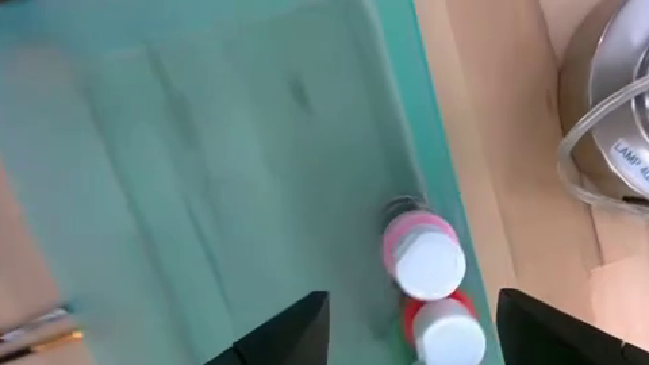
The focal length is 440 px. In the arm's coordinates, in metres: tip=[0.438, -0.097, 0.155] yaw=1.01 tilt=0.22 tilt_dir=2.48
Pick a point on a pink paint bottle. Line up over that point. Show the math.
Pink paint bottle: at (421, 249)
Going straight down, the gripper lands at: (406, 265)
Gap right in the image ~ 0.005 m
Gap up in the image ~ 0.007 m
Image right, in the arm's axes = (cos(yaw), sin(yaw)) = (cos(1.01), sin(1.01)) = (0.532, 0.847)
Image up, in the arm's axes = (-sin(yaw), cos(yaw)) = (-0.847, 0.532)
Move = gap right * image right + gap up * image up = 0.005 * (0.532, 0.847) + 0.007 * (-0.847, 0.532) = (-0.003, 0.008) m
New position = tip + move = (0.438, -0.097) + (-0.003, 0.008) = (0.435, -0.089) m
Distance to move = sqrt((-0.003)**2 + 0.008**2) = 0.009 m
Already lined up (within 0.02 m)? 0.009 < 0.02, so yes
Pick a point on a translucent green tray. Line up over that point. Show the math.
Translucent green tray: at (214, 125)
Going straight down, the gripper lands at: (406, 265)
Gap right in the image ~ -0.103 m
Gap up in the image ~ 0.062 m
Image right, in the arm's axes = (cos(yaw), sin(yaw)) = (cos(1.01), sin(1.01)) = (0.532, 0.847)
Image up, in the arm's axes = (-sin(yaw), cos(yaw)) = (-0.847, 0.532)
Move = gap right * image right + gap up * image up = -0.103 * (0.532, 0.847) + 0.062 * (-0.847, 0.532) = (-0.107, -0.054) m
New position = tip + move = (0.438, -0.097) + (-0.107, -0.054) = (0.331, -0.151) m
Distance to move = sqrt((-0.107)**2 + (-0.054)**2) = 0.120 m
Already lined up (within 0.02 m)? 0.120 >= 0.02, so no
